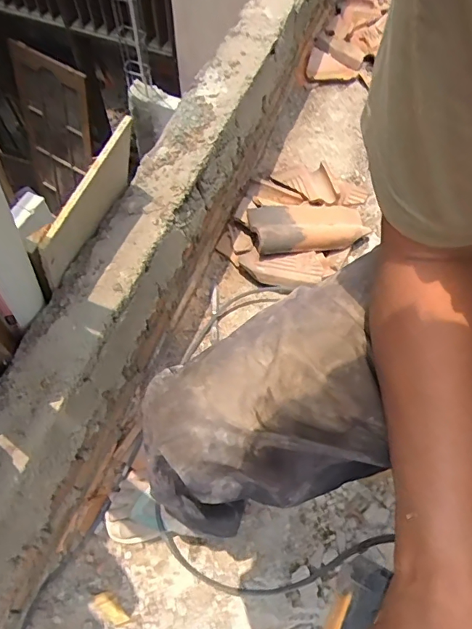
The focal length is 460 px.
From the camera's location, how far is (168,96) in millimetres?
2362

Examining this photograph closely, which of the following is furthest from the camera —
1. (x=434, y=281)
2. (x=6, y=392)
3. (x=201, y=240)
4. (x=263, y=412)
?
(x=201, y=240)

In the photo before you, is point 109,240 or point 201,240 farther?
point 201,240

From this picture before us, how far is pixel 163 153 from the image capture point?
80.3cm

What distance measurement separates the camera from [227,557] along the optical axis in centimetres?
82.1

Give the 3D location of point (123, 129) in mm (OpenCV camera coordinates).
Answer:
(-160, -263, 647)

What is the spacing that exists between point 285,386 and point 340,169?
1.008 meters

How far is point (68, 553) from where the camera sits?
31.39 inches

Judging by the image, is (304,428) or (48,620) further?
(48,620)

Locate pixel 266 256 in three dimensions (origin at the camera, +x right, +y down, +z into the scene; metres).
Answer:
(0.070, -0.134, 1.059)

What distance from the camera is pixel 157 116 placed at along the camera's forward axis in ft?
8.354

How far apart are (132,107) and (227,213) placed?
5.442 ft

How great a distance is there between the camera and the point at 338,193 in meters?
1.161

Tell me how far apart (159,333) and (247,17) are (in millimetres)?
717

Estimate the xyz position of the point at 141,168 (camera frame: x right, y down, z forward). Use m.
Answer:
(-0.163, -0.252, 0.787)

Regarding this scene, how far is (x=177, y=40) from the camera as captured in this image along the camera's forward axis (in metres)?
2.382

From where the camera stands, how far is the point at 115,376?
0.734m

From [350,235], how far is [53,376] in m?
0.763

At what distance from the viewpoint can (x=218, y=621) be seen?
783 millimetres

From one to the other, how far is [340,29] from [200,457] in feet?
4.966

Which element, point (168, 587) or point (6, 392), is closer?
point (6, 392)

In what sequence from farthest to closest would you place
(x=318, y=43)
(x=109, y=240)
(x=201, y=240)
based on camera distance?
(x=318, y=43)
(x=201, y=240)
(x=109, y=240)

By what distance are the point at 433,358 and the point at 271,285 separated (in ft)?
2.461
